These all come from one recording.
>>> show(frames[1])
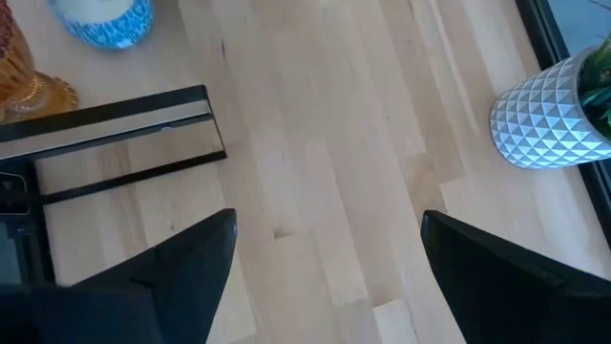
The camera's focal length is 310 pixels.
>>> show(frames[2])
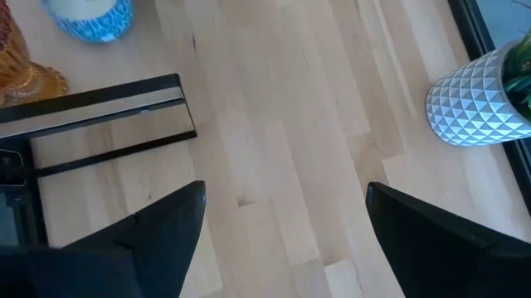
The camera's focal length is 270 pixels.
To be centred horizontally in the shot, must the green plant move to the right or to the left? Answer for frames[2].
left
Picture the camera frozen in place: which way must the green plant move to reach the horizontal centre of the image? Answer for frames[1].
left
